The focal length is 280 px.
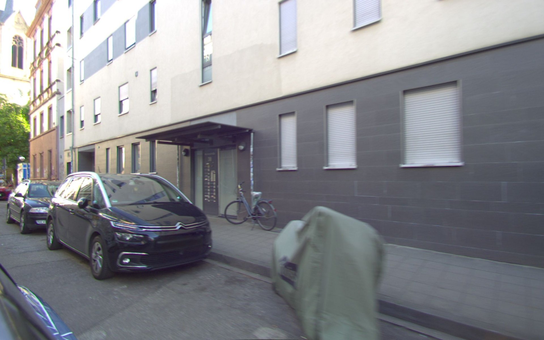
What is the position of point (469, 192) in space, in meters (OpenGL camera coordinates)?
(3.28, -0.37, -4.60)

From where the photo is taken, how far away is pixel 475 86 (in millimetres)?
4589

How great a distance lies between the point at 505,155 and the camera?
14.2 ft

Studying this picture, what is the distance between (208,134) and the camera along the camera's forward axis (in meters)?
8.48

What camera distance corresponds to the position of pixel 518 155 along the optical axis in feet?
13.7

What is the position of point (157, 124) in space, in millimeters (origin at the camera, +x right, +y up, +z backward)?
(-4427, 1750, -11366)

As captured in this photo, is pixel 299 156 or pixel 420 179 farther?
pixel 299 156

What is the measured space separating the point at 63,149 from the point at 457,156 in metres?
24.1

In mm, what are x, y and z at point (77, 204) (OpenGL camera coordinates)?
(-3125, -574, -4640)

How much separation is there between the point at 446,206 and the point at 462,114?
1.52m

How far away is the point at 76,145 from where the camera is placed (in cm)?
1826

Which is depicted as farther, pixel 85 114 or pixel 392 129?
pixel 85 114

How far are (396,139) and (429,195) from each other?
1.13m

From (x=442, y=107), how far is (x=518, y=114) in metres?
1.03

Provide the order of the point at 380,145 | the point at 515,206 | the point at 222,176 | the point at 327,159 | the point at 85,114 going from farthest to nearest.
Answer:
the point at 85,114 → the point at 222,176 → the point at 327,159 → the point at 380,145 → the point at 515,206

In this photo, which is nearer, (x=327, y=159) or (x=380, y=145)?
(x=380, y=145)

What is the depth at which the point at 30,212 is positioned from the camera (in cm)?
752

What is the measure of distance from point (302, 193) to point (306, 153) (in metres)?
0.94

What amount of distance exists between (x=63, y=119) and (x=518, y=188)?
85.4 feet

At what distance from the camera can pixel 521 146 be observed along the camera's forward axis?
4.18 meters

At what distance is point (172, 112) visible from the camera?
10.7 m

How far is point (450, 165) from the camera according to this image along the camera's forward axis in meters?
4.75

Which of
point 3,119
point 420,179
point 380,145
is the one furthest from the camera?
point 3,119
